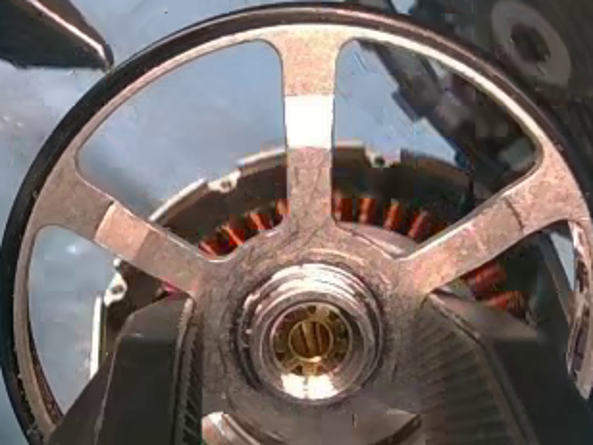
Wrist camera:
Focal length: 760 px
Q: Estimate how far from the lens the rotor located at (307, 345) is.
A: Maybe 98 mm.
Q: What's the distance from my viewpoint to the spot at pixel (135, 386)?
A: That's 73 mm.
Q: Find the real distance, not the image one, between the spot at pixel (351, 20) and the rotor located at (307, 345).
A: Approximately 41 mm.
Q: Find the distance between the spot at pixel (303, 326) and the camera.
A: I'd estimate 97 mm.
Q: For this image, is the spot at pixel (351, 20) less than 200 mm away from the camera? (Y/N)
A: Y
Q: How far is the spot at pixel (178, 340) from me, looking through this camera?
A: It's about 79 mm away.
